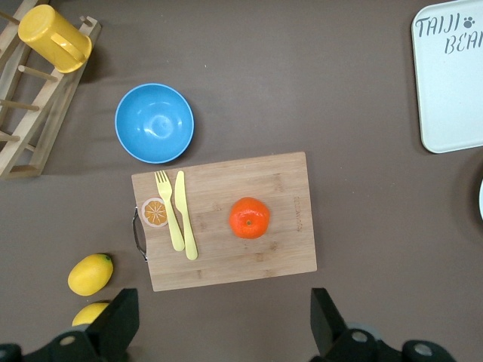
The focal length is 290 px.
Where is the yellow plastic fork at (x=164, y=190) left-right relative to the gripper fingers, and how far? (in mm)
137 millimeters left.
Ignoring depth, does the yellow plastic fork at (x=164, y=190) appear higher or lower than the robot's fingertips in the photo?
Higher.
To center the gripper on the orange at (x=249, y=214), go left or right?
Right.
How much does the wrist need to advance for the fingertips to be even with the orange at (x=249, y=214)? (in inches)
13.1 inches.
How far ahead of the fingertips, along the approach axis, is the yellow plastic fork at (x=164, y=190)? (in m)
0.383 meters.
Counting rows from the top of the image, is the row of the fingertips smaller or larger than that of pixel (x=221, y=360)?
Smaller.
